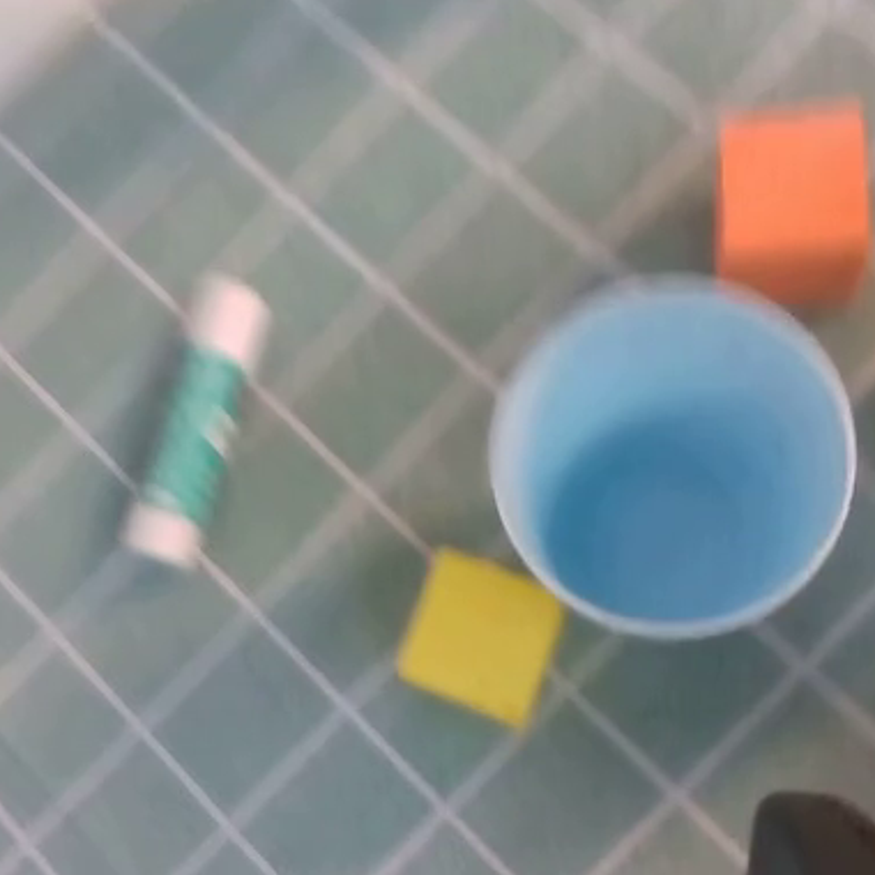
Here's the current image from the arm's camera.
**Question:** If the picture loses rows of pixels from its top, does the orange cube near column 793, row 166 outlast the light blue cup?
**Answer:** No.

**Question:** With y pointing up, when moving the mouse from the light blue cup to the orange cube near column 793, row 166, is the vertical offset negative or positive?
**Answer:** Positive.

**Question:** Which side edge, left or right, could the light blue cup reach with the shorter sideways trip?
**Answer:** Right.

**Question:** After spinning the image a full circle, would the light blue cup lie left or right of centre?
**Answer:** Right.

